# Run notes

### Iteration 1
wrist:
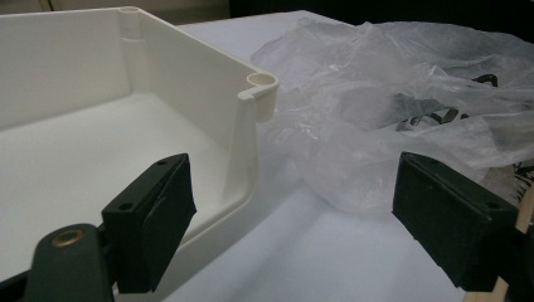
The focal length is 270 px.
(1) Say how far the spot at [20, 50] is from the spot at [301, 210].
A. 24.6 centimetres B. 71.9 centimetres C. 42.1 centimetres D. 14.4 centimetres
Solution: A
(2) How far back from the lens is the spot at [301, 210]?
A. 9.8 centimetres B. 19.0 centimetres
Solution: B
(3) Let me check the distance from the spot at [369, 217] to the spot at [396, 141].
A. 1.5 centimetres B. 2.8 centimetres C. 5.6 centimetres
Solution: C
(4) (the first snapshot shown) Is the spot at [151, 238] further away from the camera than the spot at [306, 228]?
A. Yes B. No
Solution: B
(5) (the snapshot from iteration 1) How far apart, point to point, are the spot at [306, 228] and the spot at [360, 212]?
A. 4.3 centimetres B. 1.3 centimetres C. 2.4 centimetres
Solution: A

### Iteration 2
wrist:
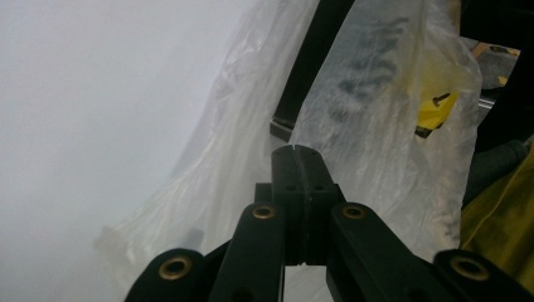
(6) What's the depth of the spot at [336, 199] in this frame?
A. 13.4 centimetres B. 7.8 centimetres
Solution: B
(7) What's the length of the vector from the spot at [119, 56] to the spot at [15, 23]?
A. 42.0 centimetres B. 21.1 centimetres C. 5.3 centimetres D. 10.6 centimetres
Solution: D
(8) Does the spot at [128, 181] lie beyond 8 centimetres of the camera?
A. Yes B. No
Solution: A

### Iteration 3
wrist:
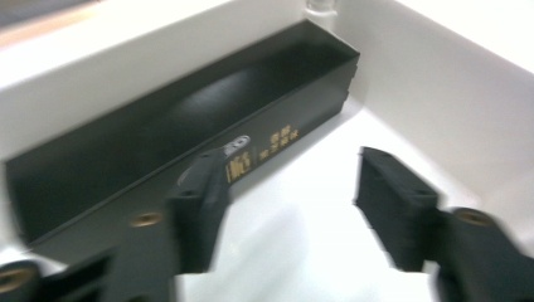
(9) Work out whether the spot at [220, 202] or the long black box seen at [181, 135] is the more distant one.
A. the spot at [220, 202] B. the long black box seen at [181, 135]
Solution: B
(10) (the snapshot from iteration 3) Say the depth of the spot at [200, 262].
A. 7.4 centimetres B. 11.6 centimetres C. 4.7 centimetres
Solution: A
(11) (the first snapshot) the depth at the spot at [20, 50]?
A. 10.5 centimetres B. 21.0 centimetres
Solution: B
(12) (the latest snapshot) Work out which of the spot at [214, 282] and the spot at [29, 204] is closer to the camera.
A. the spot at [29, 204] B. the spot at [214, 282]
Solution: A
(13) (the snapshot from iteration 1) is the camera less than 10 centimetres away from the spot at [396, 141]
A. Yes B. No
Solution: B
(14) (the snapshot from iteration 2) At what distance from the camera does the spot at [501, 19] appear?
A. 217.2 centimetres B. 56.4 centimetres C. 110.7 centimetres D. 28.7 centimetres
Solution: D
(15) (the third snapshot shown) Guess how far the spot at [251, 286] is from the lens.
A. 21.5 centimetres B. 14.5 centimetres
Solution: B
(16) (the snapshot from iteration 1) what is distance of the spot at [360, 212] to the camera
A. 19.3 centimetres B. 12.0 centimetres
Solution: A
